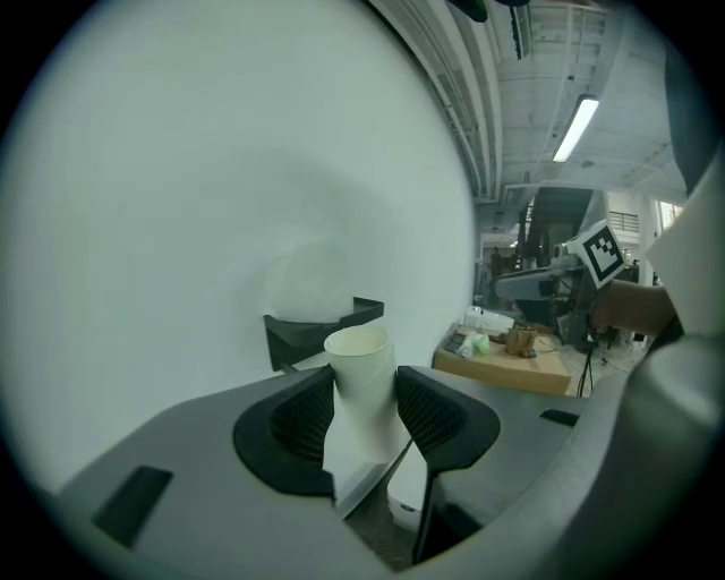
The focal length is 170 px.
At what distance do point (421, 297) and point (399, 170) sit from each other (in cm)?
49.3

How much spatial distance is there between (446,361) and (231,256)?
109.0 cm

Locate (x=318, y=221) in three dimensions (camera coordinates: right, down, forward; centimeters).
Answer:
(-7.6, -11.6, 27.9)

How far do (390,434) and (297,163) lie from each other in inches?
13.95

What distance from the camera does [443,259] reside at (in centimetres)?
96.8

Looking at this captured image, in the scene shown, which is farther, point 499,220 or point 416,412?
point 499,220

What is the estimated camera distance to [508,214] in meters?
3.814

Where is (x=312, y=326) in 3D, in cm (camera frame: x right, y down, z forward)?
(-5.8, 4.4, 18.7)

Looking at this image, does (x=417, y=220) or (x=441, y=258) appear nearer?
(x=417, y=220)

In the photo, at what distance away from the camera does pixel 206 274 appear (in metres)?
0.161

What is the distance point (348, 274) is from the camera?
34.6cm

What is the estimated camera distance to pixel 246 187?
7.11 inches

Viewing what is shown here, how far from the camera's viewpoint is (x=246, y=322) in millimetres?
205

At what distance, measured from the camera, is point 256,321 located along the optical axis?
216 millimetres

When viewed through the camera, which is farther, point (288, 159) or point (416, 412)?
point (288, 159)

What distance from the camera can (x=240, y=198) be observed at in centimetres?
17.9

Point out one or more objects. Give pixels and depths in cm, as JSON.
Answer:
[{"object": "tube", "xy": [361, 386], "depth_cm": 9.1}]

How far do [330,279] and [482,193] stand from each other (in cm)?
428.2
